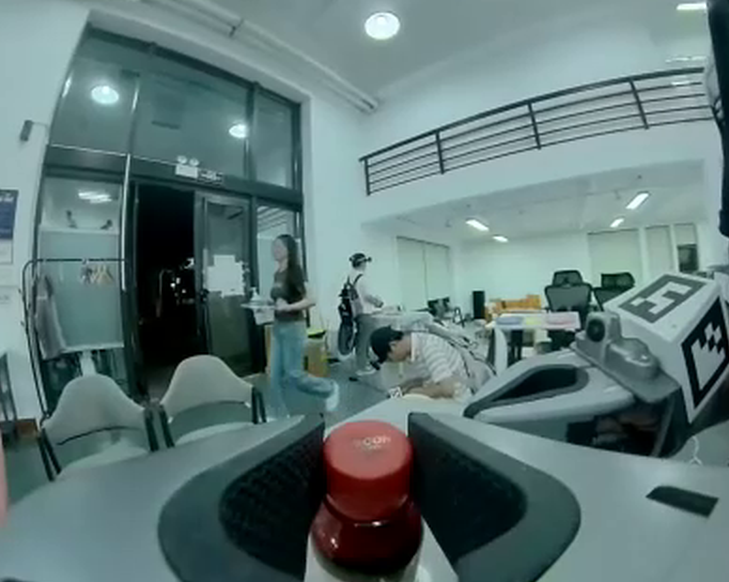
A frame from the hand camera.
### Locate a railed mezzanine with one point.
x=547, y=124

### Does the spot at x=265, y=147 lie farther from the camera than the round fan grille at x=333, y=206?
The camera can't see the round fan grille from here.

